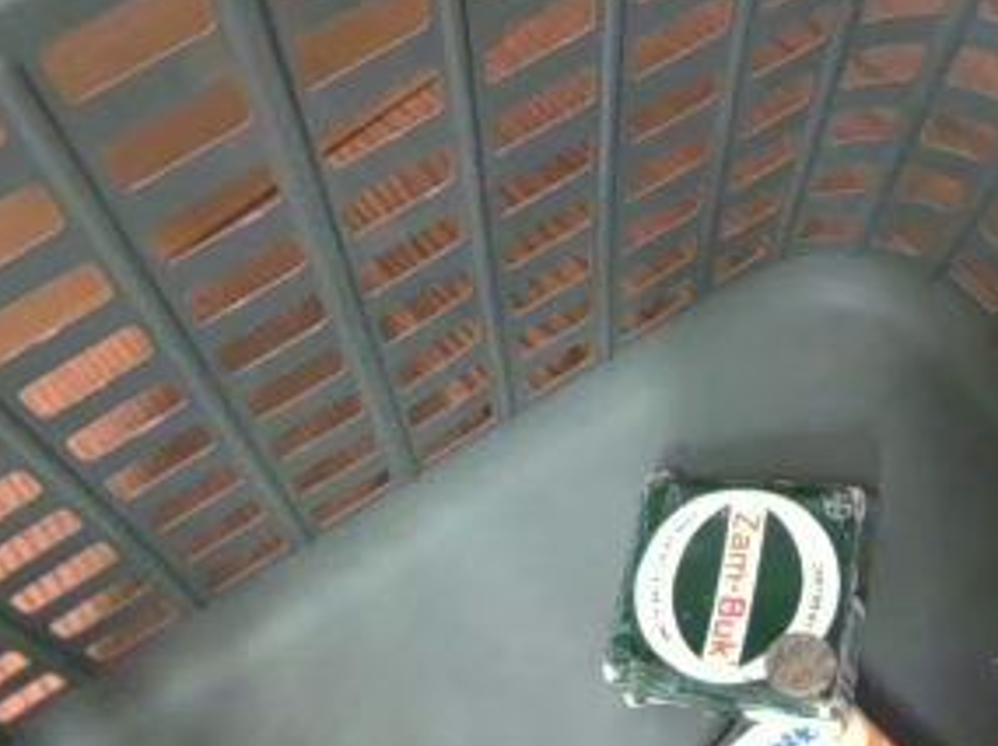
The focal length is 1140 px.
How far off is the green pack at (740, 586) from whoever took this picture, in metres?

Estimated at 0.308 m.

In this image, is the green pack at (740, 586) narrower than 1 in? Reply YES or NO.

NO

